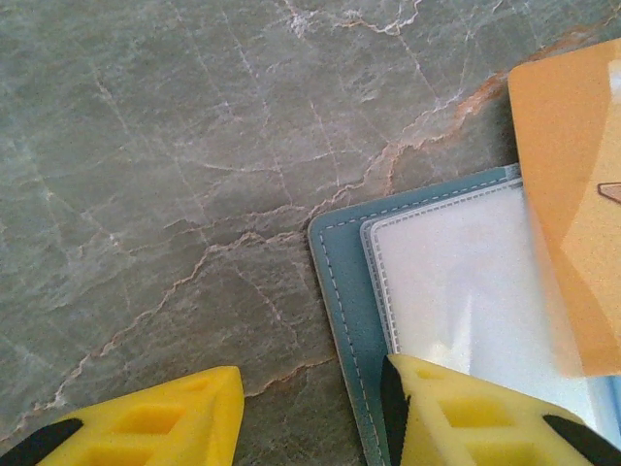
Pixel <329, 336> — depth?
100 millimetres
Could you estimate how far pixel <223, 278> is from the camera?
94 millimetres
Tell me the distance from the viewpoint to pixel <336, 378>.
100 millimetres
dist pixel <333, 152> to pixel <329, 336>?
48 millimetres
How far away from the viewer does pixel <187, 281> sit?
93 millimetres
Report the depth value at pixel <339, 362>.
100 millimetres
